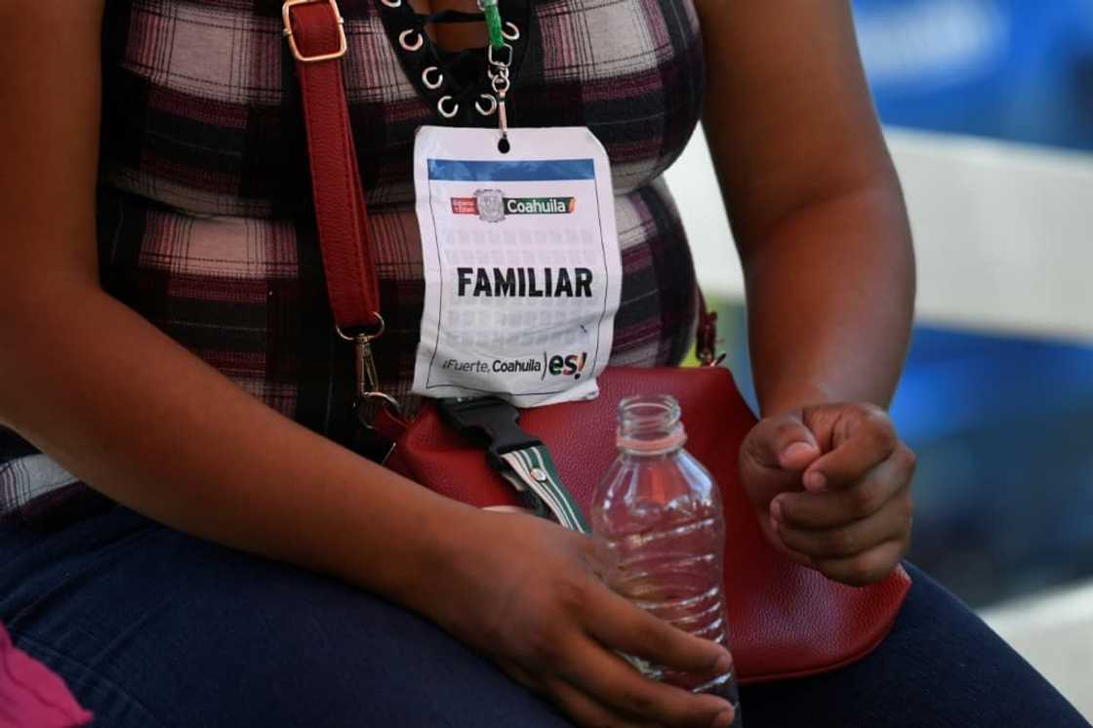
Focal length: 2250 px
What's the depth of the black plastic buckle at (488, 424) in this frame? Report lengths in millimeters. A rough figure will do.

1127

What depth would a depth sensor at the camera report for the id badge? Report lengths in millimeters. A rough figure will do.

1145

Compute the depth of the clear plastic water bottle at (667, 533) in camera coordinates. Report lengths in millimeters. A rough figure will do.

1093

the depth at pixel (623, 108)? Report lengths in millimeters. A rough figure will do.

1192

depth of pixel (300, 68)
Report lengths in millimeters. A rough figure will do.

1101

Let me know the depth of pixel (691, 55). Report lengths in millimeters. A rough figure will do.

1233

